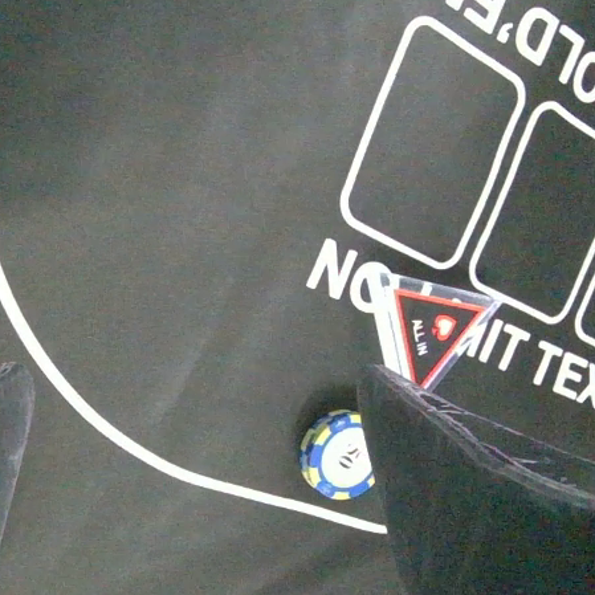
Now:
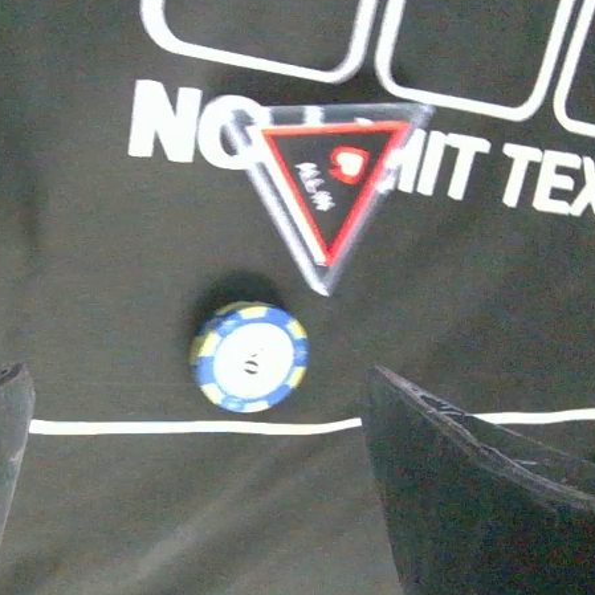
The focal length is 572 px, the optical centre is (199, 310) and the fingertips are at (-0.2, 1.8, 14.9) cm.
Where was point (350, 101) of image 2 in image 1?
[450, 285]
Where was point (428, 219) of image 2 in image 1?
[483, 380]
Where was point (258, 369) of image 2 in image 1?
[350, 465]
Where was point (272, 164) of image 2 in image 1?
[394, 315]
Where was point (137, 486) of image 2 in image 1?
[231, 544]
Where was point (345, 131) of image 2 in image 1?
[447, 304]
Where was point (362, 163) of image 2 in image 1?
[450, 329]
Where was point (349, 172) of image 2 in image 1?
[442, 333]
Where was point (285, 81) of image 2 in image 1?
[411, 261]
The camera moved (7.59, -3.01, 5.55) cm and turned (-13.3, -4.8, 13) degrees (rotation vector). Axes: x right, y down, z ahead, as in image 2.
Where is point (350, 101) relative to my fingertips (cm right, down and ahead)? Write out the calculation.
Same point in image 1: (450, 285)
Lens distortion: small
Corrected for the turn = (450, 285) rotated by (13.3, 4.8, -13) degrees = (495, 77)
Parallax in x = 495 - 350 = 145 px
Pixels from centre = 495 - 199 = 296 px
Depth = (focal length · move right - pixels from centre · move ahead) / parallax = (572 · 7.59 - 296 · 5.55) / 145 = (4341.48 - 1642.8) / 145 = 2698.68 / 145 = 18.6 cm
Right of the camera = (x - centre x) · depth / focal length = (350 - 199) · 18.6 / 572 = 4.9 cm
Down from the camera = (y - centre y) · depth / focal length = (101 - 310) · 18.6 / 572 = -6.8 cm
Offset = (right, down, depth) - fingertips = (4.9, -6.8, 18.6) - (-0.2, 1.8, 14.9) = (5.1, -8.6, 3.7) cm
Between the fingers? no
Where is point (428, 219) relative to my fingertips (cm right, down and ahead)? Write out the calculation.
Same point in image 1: (483, 380)
Lens distortion: small
Corrected for the turn = (483, 380) rotated by (13.3, 4.8, -13) degrees = (543, 172)
Parallax in x = 543 - 428 = 115 px
Pixels from centre = 543 - 199 = 344 px
Depth = (focal length · move right - pixels from centre · move ahead) / parallax = (572 · 7.59 - 344 · 5.55) / 115 = (4341.48 - 1909.2) / 115 = 2432.28 / 115 = 21.2 cm
Right of the camera = (x - centre x) · depth / focal length = (428 - 199) · 21.2 / 572 = 8.5 cm
Down from the camera = (y - centre y) · depth / focal length = (219 - 310) · 21.2 / 572 = -3.4 cm
Offset = (right, down, depth) - fingertips = (8.5, -3.4, 21.2) - (-0.2, 1.8, 14.9) = (8.7, -5.2, 6.3) cm
Between the fingers? no
